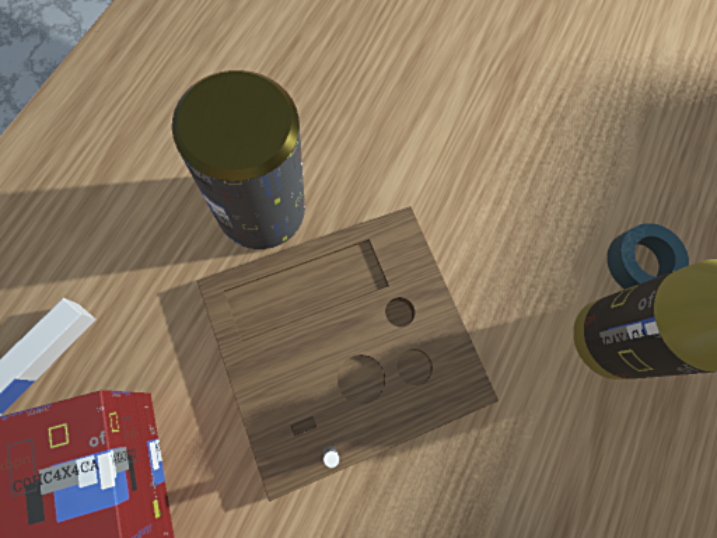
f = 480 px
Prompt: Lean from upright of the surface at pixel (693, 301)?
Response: 30 deg.

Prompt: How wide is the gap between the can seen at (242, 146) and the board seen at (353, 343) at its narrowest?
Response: 8mm.

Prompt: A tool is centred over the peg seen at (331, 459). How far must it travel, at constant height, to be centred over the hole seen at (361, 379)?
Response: 50mm.

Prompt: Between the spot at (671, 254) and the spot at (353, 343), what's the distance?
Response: 252mm.

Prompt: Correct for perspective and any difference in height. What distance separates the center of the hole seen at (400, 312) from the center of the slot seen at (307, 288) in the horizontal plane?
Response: 67mm.

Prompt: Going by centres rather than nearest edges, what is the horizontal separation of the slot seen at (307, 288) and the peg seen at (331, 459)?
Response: 109mm.

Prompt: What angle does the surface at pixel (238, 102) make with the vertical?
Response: 90 deg.

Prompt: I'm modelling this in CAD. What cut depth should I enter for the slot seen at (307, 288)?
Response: 5mm.

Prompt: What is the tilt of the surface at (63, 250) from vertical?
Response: 90 deg.

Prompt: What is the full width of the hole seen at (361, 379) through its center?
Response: 32mm.

